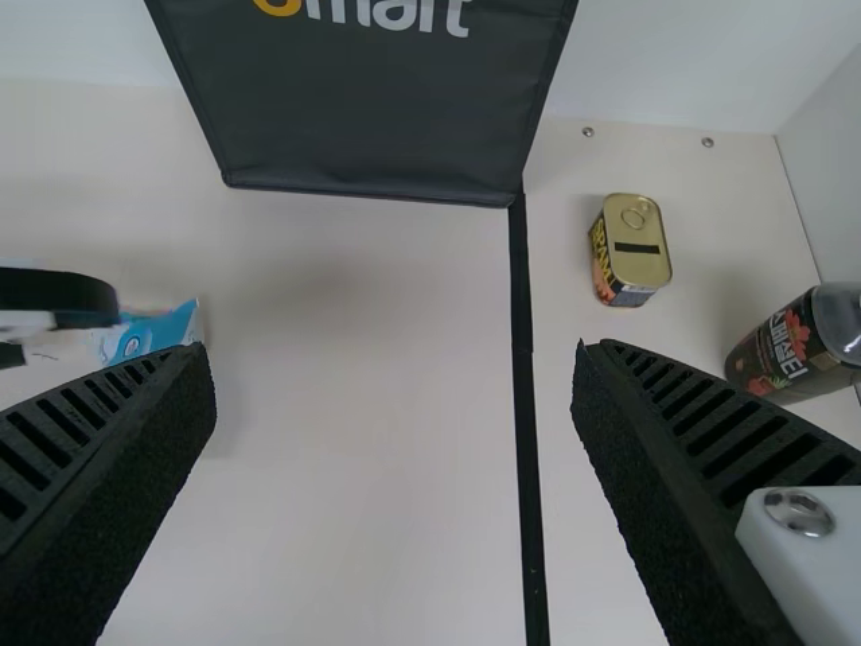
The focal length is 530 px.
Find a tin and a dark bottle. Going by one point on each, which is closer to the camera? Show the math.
Tin: at (632, 268), depth ≈ 46.5 cm
Dark bottle: at (802, 355), depth ≈ 38.8 cm
Comparison: 38.8 < 46.5
Answer: dark bottle
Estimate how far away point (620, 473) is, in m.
0.09
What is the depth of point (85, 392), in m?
0.09
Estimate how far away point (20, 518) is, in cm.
6.7
